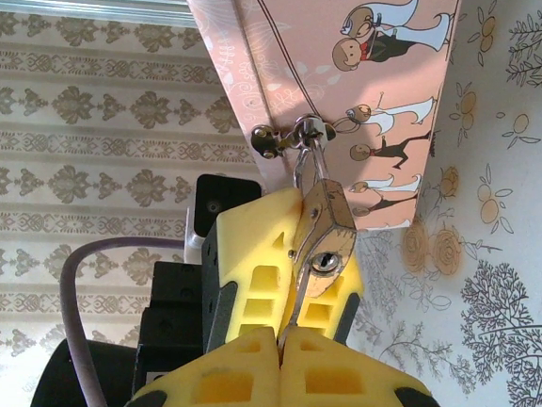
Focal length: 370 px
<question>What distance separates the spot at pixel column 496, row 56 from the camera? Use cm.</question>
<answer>Around 17.5 cm.</answer>
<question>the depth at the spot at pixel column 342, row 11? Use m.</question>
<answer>That's 0.120 m.</answer>
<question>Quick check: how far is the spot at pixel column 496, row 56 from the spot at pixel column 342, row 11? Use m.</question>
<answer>Best guess: 0.102 m.</answer>
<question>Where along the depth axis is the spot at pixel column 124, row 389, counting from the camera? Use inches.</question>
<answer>Roughly 7.8 in.</answer>
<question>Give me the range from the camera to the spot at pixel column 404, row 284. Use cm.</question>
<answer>The depth is 26.2 cm.</answer>
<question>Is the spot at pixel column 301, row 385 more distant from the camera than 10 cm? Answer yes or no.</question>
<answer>No</answer>
